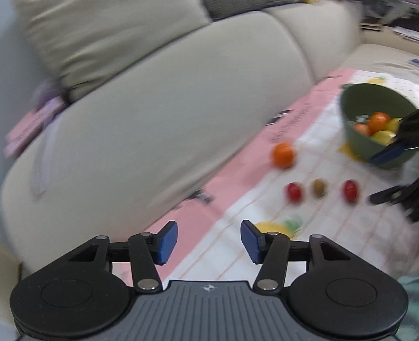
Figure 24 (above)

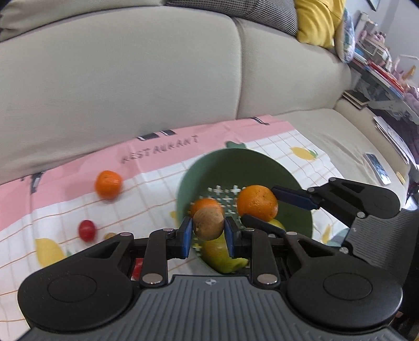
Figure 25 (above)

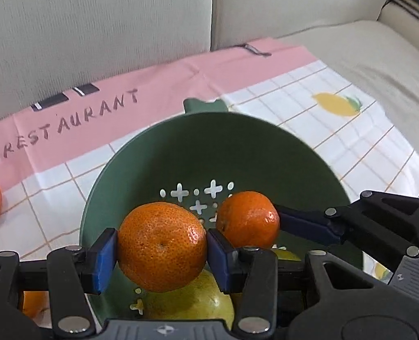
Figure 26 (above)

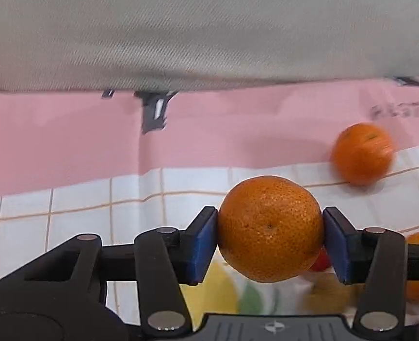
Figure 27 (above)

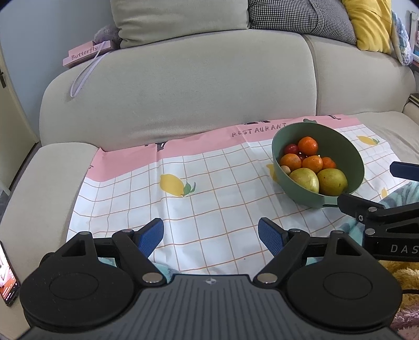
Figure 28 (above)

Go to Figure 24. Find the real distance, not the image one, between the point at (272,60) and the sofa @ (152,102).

Approximately 13.8 inches.

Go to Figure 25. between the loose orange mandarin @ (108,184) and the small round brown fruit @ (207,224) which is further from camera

the loose orange mandarin

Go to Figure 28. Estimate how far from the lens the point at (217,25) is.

Its depth is about 18.8 inches.

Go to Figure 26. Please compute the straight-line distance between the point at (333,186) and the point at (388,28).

I get 32.9 inches.

